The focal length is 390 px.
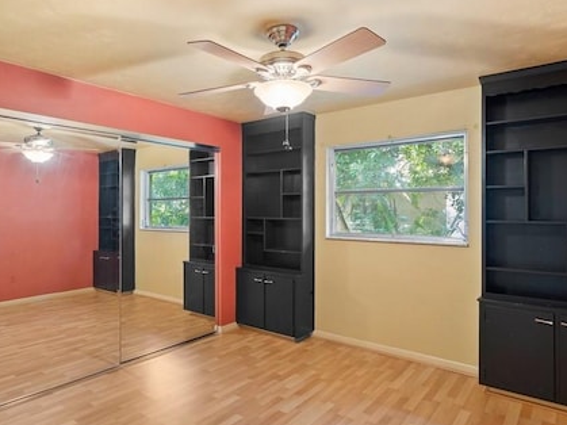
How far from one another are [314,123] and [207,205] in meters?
1.64

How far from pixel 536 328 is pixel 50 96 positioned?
424 centimetres

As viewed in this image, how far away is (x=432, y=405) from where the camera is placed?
306cm

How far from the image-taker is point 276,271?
4.62 m

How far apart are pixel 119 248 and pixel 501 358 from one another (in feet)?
12.1

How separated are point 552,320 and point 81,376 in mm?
3836

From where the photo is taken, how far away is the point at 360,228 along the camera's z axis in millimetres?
4400

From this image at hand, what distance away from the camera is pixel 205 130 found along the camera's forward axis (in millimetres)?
4425

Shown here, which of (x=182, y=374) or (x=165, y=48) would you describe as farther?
(x=182, y=374)

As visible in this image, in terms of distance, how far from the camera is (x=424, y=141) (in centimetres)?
398

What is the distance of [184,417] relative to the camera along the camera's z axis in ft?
8.80

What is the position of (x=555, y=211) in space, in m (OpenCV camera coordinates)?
(2.17, 0.00, 3.34)

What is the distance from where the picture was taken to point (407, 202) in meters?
4.09

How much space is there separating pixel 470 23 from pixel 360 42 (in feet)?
3.19

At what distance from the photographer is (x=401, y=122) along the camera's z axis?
404cm

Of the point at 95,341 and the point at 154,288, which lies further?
the point at 154,288

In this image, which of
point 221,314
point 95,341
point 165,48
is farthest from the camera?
point 221,314

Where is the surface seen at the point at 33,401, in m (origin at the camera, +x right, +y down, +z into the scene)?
(-1.93, 1.46, 2.81)

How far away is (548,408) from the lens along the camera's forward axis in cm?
311

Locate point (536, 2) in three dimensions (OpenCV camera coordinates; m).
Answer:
(1.31, -1.10, 2.18)

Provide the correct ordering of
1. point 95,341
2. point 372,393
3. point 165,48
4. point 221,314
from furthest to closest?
1. point 221,314
2. point 95,341
3. point 372,393
4. point 165,48

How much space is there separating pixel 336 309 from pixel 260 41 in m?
3.03

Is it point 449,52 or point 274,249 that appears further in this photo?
point 274,249
